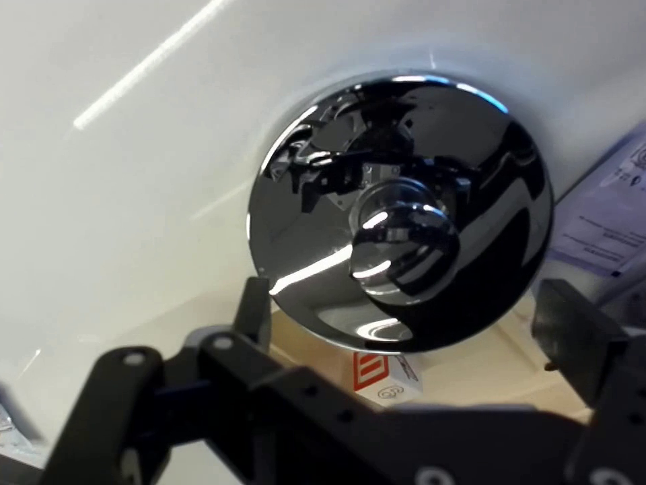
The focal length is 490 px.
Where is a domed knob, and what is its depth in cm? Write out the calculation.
Position in the image: (404, 234)
Opposite edges: (404, 305), (406, 179)
Size in pixels = sqrt((406 - 404)^2 + (305 - 179)^2) = 126 px
Actual size ≈ 5.4 cm
Distance from the camera = focal length * actual size / size in pixels = 490 * 5.4 / 126 = 21.0 cm
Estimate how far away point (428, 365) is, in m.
0.329
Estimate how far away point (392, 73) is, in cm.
19.7
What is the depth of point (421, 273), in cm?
20.4
